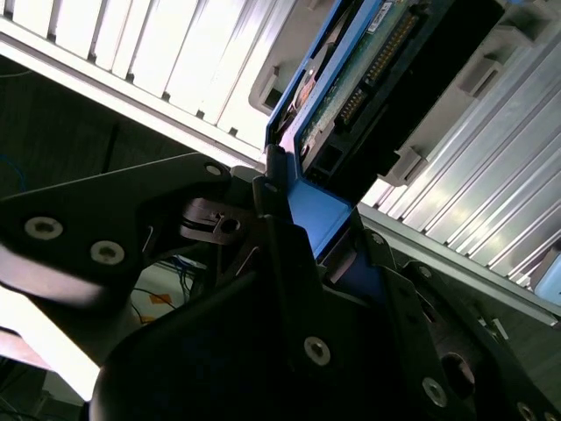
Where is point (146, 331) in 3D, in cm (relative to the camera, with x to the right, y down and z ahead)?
(-2.4, 2.2, 6.2)

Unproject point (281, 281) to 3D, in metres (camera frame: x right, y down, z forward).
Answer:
(0.000, 0.016, 0.078)

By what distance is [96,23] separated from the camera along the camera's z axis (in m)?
0.335

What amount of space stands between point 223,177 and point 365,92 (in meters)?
0.054

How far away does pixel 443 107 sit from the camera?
1.201ft

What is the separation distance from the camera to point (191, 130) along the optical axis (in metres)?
0.391

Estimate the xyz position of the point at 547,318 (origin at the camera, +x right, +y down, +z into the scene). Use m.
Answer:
(0.419, 0.173, 0.537)

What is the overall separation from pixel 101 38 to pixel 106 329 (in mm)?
364

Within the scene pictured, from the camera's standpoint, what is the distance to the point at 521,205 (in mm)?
436

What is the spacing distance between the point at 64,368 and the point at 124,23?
0.358 meters

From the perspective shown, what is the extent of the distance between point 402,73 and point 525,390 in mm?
93

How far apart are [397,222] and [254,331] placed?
410 millimetres

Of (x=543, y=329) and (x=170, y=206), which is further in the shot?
(x=543, y=329)

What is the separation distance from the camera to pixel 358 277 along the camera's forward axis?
112mm

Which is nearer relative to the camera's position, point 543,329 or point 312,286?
point 312,286

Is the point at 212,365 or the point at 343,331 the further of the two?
the point at 343,331

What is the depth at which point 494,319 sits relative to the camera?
1707mm

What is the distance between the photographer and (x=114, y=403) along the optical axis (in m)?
0.050

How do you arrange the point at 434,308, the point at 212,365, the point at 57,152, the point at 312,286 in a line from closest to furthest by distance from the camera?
the point at 212,365 < the point at 312,286 < the point at 434,308 < the point at 57,152

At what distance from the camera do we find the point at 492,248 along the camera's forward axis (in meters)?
0.470

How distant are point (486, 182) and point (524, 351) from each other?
6.379ft

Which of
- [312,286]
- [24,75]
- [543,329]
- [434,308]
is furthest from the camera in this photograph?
[543,329]

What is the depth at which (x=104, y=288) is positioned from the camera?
0.065 meters
